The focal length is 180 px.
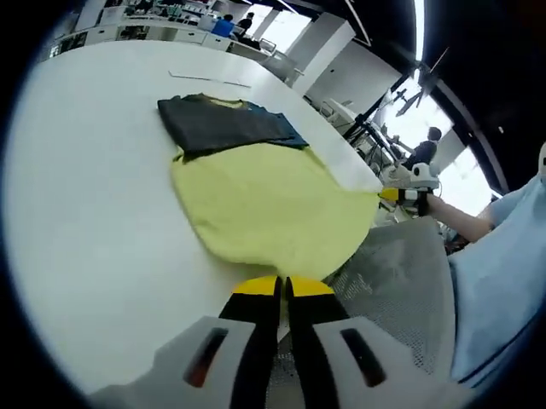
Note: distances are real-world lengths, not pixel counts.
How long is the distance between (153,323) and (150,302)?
0.020 metres

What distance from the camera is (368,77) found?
12.209 ft

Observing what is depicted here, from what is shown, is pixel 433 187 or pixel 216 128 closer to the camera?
pixel 216 128

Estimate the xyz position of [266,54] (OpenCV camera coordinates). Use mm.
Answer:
(-240, -2385, 2241)

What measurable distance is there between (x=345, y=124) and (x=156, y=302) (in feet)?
8.190

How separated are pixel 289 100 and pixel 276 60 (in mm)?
2490

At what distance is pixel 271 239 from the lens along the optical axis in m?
0.216

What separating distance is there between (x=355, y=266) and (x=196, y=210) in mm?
255

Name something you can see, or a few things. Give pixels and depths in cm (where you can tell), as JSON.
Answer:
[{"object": "yellow garment", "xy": [264, 204], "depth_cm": 24.6}, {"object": "grey mesh chair", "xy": [392, 281]}, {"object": "white table", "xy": [85, 179]}]

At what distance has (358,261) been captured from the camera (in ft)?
0.920

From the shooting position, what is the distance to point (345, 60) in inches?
151.81

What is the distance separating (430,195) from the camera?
340 mm

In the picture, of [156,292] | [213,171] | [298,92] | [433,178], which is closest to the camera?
[156,292]

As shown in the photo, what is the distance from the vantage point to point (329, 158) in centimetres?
51.8

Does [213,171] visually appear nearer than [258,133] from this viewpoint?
Yes

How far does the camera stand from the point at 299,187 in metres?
0.321

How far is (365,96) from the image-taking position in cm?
397.7

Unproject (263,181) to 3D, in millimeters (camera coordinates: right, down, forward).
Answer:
(-28, -30, 278)
